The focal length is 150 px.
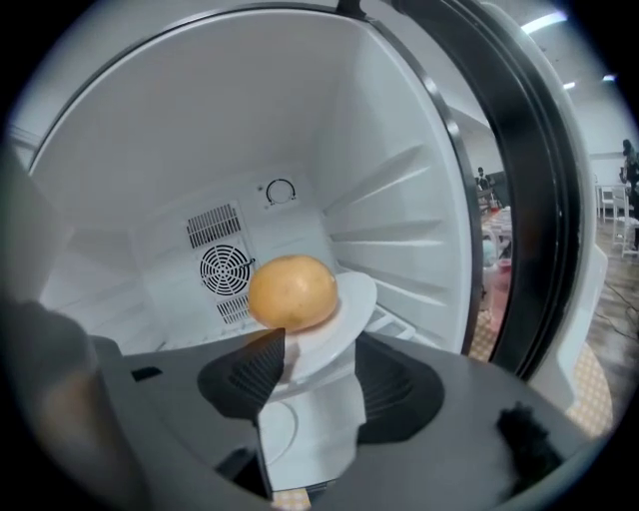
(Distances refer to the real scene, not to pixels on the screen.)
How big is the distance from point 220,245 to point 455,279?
27.8 cm

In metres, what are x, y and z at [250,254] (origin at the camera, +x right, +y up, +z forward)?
(-0.112, 0.002, 0.225)

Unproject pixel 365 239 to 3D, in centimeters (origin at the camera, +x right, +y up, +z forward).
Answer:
(4.6, 1.7, 15.0)

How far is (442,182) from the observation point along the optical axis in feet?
0.203

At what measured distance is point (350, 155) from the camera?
12.1cm

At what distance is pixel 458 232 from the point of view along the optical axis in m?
0.064

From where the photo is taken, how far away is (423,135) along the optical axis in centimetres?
5.9

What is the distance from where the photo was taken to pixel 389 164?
88mm

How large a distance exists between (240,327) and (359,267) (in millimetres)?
206

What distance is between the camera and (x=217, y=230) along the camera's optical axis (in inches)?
8.20

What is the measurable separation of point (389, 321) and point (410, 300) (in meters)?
0.033

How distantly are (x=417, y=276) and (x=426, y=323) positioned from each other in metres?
0.041

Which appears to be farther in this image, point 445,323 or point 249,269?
point 249,269

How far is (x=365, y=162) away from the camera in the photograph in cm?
10.8

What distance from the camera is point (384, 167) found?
0.306 ft

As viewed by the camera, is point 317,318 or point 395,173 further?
point 317,318

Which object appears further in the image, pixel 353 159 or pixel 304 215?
pixel 304 215

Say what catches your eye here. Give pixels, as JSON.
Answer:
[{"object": "round orange food", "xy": [292, 292]}, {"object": "white plate", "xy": [334, 320]}]
